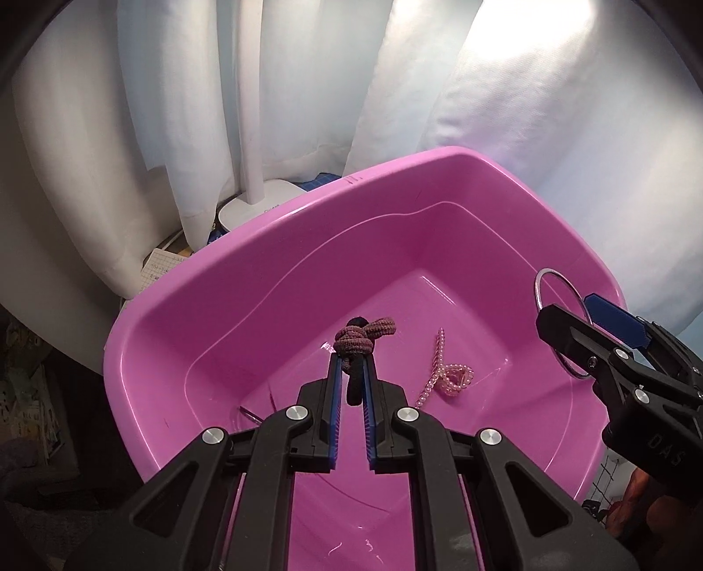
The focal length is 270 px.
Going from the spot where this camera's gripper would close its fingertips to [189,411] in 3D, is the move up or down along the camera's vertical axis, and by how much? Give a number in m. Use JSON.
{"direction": "down", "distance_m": 0.037}

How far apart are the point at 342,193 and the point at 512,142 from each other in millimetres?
191

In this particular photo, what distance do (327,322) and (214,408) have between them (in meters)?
0.148

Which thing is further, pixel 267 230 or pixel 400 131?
pixel 400 131

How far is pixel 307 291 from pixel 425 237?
0.172m

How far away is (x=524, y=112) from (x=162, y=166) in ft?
1.406

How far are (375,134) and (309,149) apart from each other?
4.73 inches

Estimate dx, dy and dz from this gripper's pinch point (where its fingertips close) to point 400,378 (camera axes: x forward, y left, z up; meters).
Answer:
(0.161, -0.055, -0.060)

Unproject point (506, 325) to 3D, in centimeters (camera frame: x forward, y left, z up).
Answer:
(30.8, -20.2, -4.0)

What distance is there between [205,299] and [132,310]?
0.141ft

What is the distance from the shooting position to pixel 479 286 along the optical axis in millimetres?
317

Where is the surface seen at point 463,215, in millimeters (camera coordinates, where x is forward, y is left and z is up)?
(281, -128, 91)

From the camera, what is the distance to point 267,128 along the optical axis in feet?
0.982

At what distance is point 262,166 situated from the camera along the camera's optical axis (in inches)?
13.44

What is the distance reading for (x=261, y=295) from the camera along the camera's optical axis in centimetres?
17.0

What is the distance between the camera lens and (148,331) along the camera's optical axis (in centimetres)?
10.6

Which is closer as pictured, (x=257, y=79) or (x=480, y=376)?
(x=257, y=79)

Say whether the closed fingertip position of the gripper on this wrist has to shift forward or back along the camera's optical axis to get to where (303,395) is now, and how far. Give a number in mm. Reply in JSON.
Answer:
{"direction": "back", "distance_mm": 40}

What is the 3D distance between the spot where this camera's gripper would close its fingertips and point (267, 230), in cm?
8.2

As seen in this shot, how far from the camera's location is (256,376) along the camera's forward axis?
240mm

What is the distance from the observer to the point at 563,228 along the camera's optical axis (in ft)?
0.656

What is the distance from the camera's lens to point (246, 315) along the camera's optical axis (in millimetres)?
171

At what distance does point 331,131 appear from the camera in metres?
0.378

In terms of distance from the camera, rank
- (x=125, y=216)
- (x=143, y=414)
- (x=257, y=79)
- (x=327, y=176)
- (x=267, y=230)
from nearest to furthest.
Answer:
1. (x=143, y=414)
2. (x=267, y=230)
3. (x=257, y=79)
4. (x=125, y=216)
5. (x=327, y=176)

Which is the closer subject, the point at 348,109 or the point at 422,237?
the point at 422,237

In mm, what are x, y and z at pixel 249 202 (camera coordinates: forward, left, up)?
(380, 158, 143)

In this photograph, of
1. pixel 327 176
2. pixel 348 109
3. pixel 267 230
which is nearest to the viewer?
pixel 267 230
